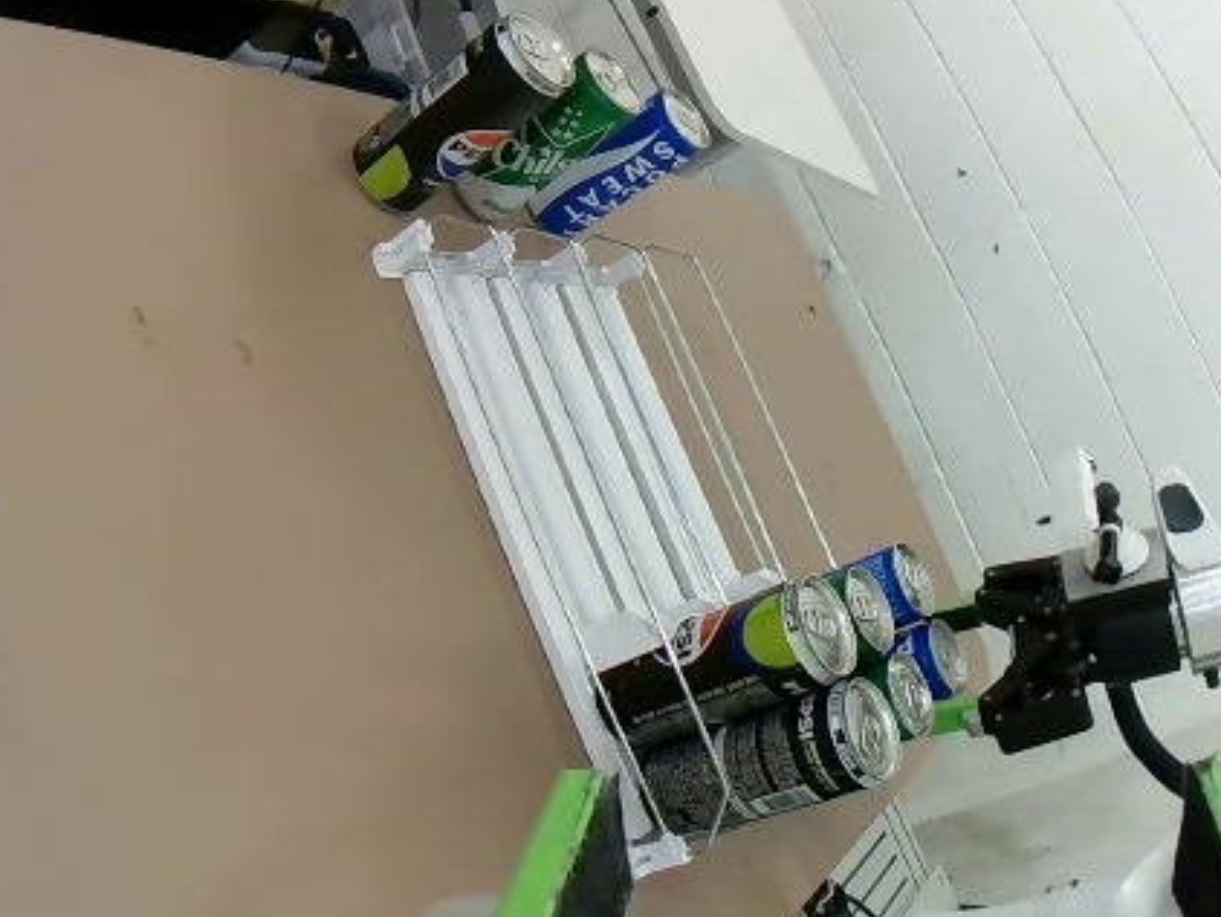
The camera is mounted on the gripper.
The dark-labelled can at <779, 646>: how wide, in cm?
5.3 centimeters

When you look at this picture and think about how far things are from the camera, which would you say is nearer, the rack or the dark-labelled can at <779, 646>?
the dark-labelled can

Before I go further, how long is the dark-labelled can at <779, 646>, in cm?
13.5 centimeters

